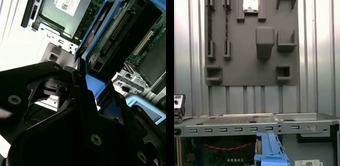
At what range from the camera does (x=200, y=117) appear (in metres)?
0.448

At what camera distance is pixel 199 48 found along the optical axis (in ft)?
1.608

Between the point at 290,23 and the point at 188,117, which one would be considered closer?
the point at 188,117

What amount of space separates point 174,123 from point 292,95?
0.257 meters

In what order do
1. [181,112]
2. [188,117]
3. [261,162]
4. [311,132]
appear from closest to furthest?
[261,162] → [311,132] → [181,112] → [188,117]

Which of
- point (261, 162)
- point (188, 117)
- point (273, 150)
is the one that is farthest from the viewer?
point (188, 117)

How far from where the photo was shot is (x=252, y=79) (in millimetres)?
474

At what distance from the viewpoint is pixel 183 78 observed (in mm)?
486

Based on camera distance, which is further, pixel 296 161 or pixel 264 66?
pixel 264 66

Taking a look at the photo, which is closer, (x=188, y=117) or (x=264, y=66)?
(x=188, y=117)

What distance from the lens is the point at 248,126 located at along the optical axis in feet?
0.982

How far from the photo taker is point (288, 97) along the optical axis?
475 mm

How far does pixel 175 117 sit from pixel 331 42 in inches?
14.36

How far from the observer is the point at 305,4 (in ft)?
1.609

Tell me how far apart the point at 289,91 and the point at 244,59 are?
124mm

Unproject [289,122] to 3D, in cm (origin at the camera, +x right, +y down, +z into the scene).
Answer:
(4.6, 5.7, 29.8)

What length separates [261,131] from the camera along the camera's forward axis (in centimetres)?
29.7

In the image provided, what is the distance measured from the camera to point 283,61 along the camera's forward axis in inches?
18.76

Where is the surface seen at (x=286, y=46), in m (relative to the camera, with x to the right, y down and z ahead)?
(0.062, -0.075, 0.446)

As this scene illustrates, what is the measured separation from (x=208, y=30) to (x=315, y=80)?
26.1 cm

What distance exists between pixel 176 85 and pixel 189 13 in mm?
168

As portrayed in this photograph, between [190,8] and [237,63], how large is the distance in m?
0.166

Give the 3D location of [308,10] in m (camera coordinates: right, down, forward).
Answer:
(0.116, -0.163, 0.489)
